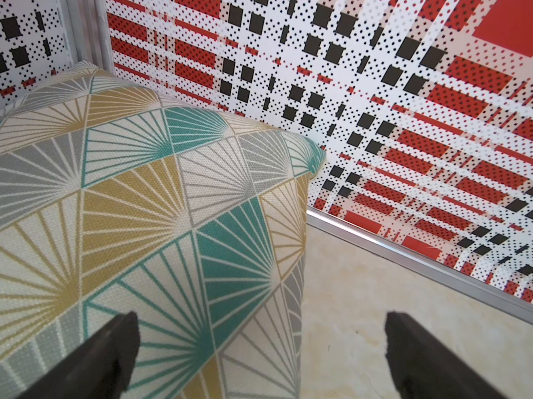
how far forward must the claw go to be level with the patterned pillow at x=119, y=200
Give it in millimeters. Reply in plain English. 101 mm from the fingertips.
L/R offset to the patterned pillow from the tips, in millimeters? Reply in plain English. It's 100 mm to the left.
